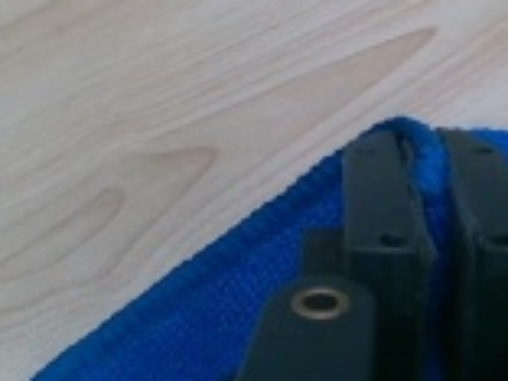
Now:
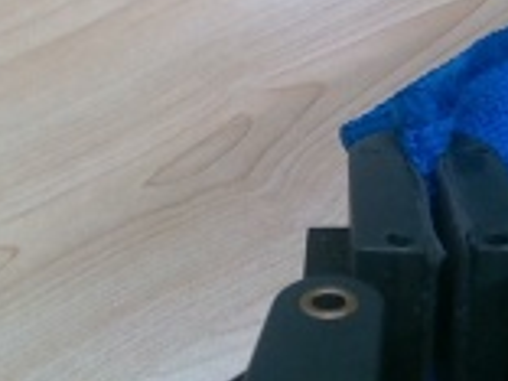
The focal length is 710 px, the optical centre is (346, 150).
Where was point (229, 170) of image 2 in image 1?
[90, 264]
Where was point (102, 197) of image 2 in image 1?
out of view
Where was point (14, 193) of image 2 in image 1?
out of view
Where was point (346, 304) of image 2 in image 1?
on the gripper
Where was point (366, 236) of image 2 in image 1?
on the gripper
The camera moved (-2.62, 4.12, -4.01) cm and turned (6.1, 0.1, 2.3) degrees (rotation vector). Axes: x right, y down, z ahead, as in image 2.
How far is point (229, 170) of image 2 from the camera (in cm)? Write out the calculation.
In image 1: (90, 264)
Lens distortion: small
Without the rotation = (90, 264) rotated by (-6.1, -0.1, -2.3) degrees = (89, 354)
Disparity in y = 354 − 170 = 184 px
Pixels from centre = 354 − 150 = 204 px
Depth = (focal length × move down − pixels from centre × move ahead) ÷ disparity = (710 × 4.12 − 204 × (-4.01)) ÷ 184 = (2925.2 − (-818.04)) ÷ 184 = 3743.24 ÷ 184 = 20.3 cm
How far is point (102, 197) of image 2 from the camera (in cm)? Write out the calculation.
In image 1: out of view, so can't triangulate
Estimated depth ≈ 19.8 cm
